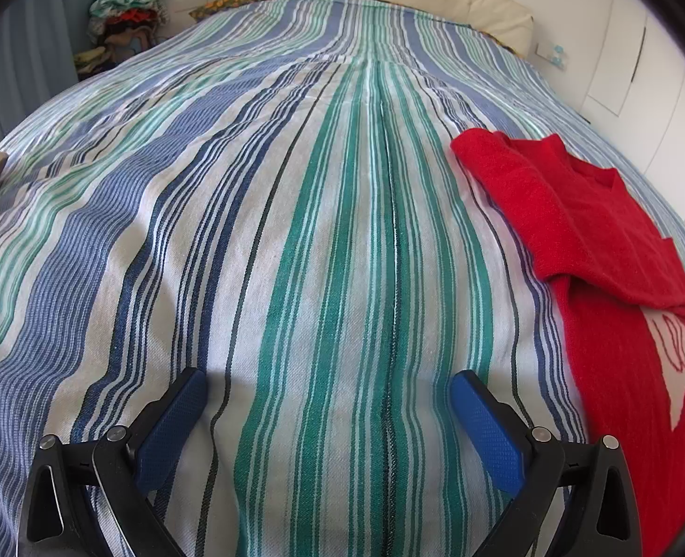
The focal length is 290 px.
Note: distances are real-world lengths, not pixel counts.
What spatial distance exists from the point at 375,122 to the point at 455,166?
72 mm

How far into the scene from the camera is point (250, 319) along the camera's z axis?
0.09 metres

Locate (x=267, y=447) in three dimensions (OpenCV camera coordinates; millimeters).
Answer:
(-21, 48, 71)

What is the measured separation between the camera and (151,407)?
63 mm

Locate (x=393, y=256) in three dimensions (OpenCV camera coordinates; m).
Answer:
(0.021, -0.009, 0.117)

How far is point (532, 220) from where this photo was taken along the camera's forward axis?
0.14 m

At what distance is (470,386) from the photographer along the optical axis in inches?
3.23

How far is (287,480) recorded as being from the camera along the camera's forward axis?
0.07 metres

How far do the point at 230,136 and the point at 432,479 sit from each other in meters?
0.21

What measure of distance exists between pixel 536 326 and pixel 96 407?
0.17 metres

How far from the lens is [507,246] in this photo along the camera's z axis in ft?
0.44

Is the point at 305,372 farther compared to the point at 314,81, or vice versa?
the point at 314,81

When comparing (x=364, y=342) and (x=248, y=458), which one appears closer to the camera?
(x=248, y=458)

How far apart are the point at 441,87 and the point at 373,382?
0.43 m

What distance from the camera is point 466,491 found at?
2.65 inches

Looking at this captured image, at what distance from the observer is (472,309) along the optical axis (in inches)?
4.21

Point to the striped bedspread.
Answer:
(332, 270)

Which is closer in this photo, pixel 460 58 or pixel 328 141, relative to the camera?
pixel 328 141
